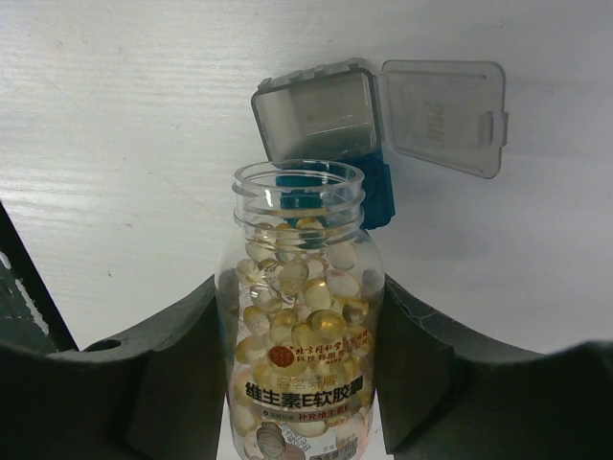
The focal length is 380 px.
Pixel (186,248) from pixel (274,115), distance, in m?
0.09 metres

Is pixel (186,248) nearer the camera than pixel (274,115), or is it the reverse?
Pixel (274,115)

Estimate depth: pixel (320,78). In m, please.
0.11 metres

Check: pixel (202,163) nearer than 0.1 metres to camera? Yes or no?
No

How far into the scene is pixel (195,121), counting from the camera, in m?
0.14 metres

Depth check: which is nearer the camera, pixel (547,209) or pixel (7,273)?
Pixel (547,209)

